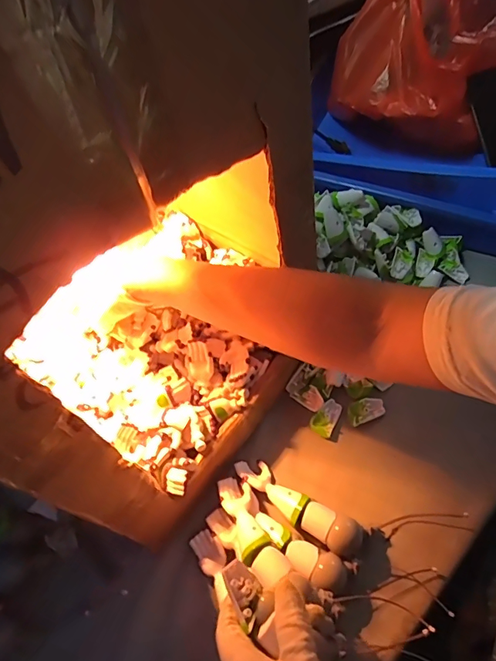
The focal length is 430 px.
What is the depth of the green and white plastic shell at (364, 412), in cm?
51.4
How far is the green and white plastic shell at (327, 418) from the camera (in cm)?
51.1
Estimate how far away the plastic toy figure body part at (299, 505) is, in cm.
45.2
